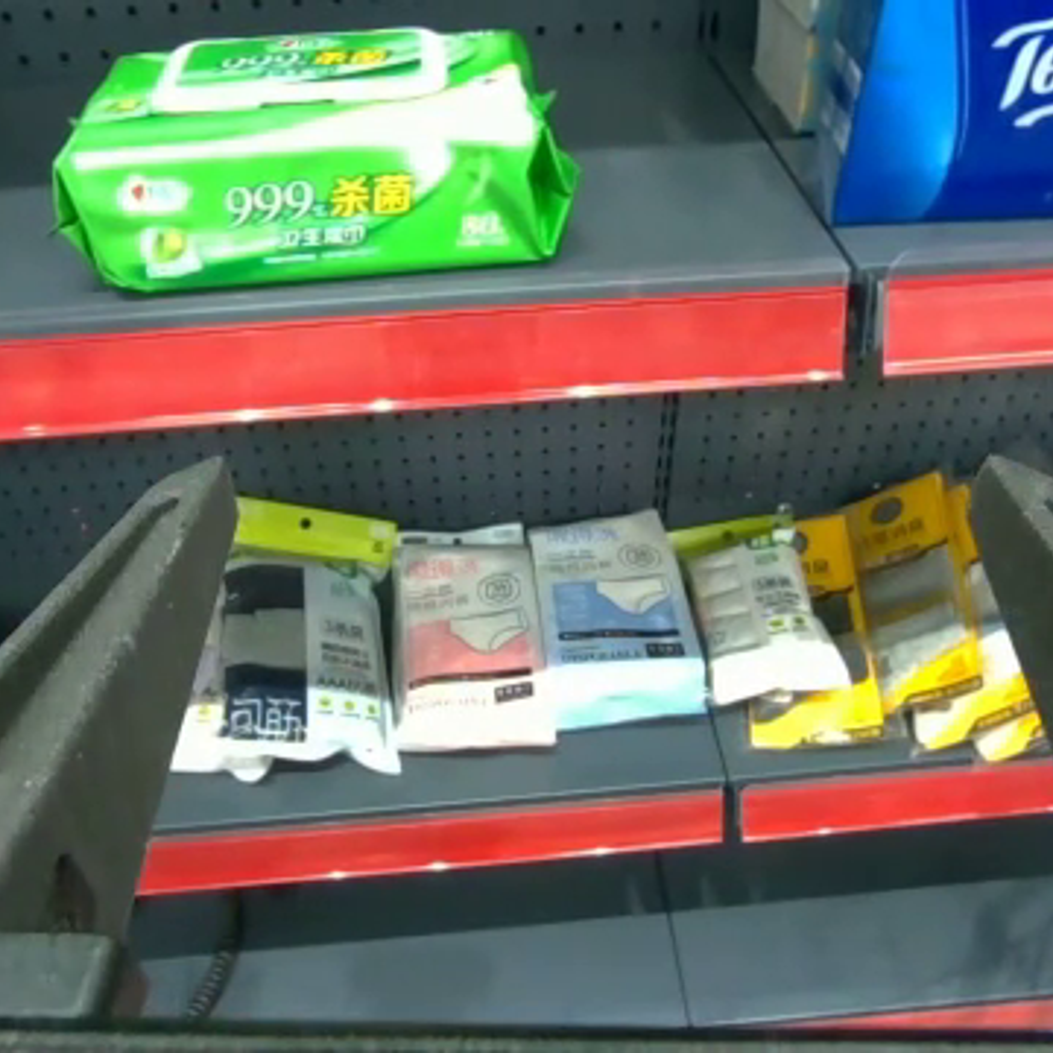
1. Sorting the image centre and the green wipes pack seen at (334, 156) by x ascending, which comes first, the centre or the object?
the object
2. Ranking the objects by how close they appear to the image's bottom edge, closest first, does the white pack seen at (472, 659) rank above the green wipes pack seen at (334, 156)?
yes
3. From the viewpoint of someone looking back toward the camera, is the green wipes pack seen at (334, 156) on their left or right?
right
